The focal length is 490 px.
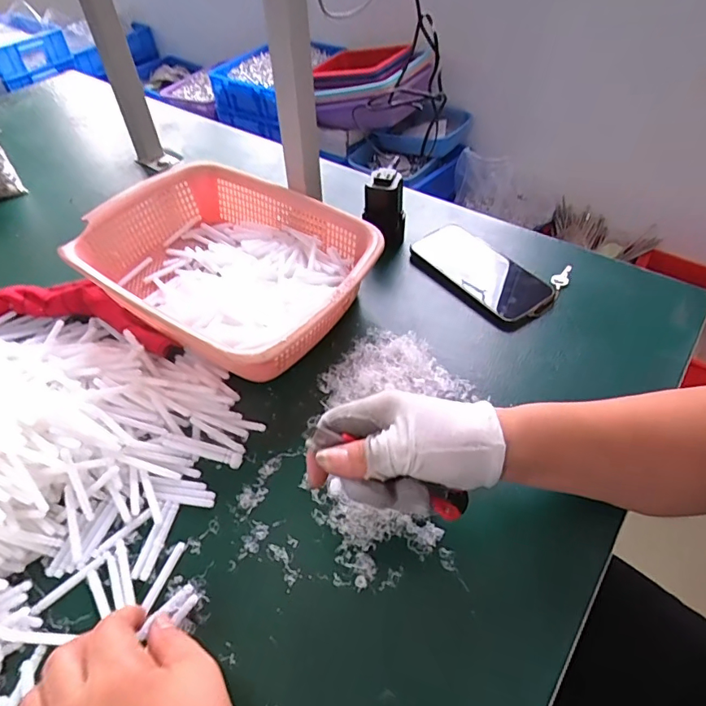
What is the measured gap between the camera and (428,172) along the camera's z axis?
1.530 metres

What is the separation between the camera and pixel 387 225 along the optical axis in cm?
58.3

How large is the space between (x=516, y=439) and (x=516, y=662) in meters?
0.141

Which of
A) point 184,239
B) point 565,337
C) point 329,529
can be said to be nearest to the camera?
point 329,529

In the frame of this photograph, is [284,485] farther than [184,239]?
No

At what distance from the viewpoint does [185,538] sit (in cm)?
37.3

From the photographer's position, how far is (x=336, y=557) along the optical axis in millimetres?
361

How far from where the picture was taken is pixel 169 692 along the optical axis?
0.829 ft

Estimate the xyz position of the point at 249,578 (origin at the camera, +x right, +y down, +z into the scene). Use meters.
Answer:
(-0.075, 0.163, 0.354)

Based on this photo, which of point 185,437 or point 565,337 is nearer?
point 185,437

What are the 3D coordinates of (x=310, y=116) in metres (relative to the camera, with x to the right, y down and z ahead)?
(-0.044, -0.244, 0.504)

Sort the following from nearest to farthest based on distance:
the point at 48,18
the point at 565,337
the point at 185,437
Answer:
1. the point at 185,437
2. the point at 565,337
3. the point at 48,18

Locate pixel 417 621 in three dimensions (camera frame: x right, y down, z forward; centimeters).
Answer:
(4.4, 18.1, 33.0)

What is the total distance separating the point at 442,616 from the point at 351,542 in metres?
0.079

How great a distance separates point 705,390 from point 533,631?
220 millimetres

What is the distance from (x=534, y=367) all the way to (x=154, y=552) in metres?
0.366

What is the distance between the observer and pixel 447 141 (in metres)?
1.622

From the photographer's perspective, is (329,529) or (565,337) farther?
(565,337)

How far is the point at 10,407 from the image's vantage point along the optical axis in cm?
40.7

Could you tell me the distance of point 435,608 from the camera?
0.335 m

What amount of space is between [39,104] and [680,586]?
4.497 ft

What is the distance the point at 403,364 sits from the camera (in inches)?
17.94

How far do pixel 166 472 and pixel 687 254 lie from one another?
1.615 m
